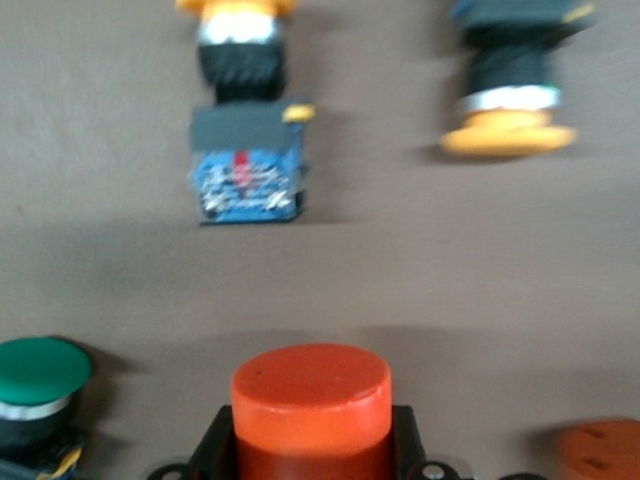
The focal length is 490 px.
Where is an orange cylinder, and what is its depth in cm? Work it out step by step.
Location: (311, 405)
Edge pixels: (238, 445), (389, 443)
Apparent size = √((389 - 238)² + (445 - 443)²) = 151 px
Real size ≈ 4.2 cm
Depth = focal length × real size / apparent size = 490 × 4.2 / 151 = 13.6 cm
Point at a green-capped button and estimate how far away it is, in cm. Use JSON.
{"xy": [23, 371], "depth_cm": 18.4}
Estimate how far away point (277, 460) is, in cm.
12.6
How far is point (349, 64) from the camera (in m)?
0.18
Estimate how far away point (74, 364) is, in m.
0.20
